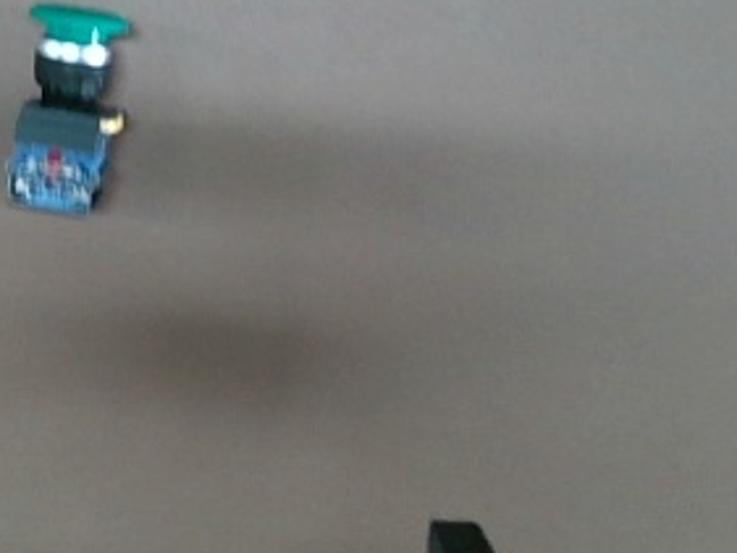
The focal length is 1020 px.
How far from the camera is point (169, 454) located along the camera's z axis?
0.43 meters

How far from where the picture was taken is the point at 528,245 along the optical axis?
0.42m

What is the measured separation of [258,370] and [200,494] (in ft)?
0.20

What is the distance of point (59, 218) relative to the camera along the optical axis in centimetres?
40.5

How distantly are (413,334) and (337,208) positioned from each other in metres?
0.06

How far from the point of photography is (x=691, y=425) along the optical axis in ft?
1.47

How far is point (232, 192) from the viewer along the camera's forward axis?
1.339 ft

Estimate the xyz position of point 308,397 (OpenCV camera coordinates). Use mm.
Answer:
(-26, 50, 432)

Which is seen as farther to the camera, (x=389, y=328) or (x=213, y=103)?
(x=389, y=328)

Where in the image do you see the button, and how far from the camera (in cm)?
[72,111], 37.6 cm

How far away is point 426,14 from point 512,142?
6.2 cm

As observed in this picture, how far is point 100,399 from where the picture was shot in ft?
1.39

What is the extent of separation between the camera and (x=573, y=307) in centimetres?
43.2

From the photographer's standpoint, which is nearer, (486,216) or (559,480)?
(486,216)

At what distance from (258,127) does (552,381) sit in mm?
160

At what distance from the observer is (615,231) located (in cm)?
42.6

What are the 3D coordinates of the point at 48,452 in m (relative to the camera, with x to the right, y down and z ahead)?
(-0.137, 0.076, 0.428)

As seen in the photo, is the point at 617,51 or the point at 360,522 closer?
the point at 617,51
